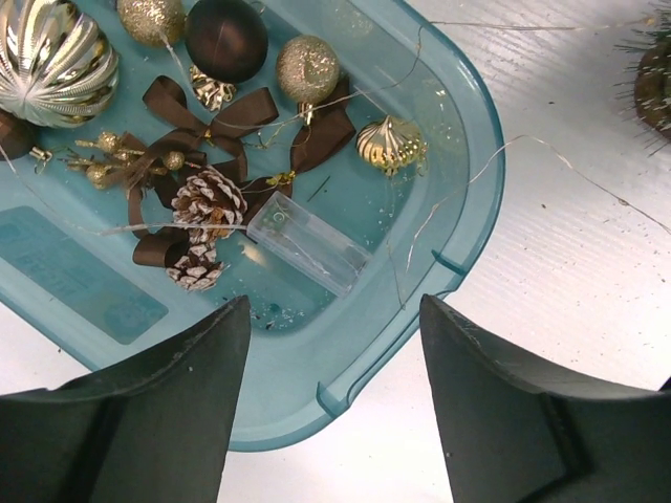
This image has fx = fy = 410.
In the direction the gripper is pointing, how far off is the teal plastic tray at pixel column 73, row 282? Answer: 3.0 inches.
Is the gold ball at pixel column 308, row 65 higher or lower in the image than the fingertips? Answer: Higher.
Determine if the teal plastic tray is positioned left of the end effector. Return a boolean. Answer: True
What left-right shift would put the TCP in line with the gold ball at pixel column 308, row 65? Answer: 0.6 inches to the left.
